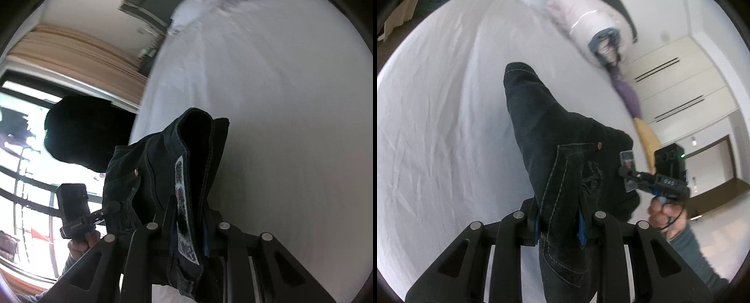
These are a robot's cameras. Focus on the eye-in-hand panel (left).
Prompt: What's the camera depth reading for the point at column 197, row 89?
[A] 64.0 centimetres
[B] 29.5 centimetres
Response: [B] 29.5 centimetres

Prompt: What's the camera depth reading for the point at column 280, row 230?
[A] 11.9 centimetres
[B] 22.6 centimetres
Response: [A] 11.9 centimetres

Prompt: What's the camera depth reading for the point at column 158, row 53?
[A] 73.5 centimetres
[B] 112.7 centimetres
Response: [B] 112.7 centimetres

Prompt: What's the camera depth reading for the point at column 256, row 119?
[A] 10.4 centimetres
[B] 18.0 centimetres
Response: [B] 18.0 centimetres

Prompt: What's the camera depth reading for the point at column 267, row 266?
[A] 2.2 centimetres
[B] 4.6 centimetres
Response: [B] 4.6 centimetres

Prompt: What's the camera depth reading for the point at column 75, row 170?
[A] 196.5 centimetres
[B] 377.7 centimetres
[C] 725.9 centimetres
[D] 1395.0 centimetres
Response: [A] 196.5 centimetres

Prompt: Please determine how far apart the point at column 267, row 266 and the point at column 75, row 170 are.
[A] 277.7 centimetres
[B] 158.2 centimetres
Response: [A] 277.7 centimetres

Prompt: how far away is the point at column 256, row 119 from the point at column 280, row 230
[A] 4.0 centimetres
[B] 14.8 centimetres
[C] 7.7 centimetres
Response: [B] 14.8 centimetres

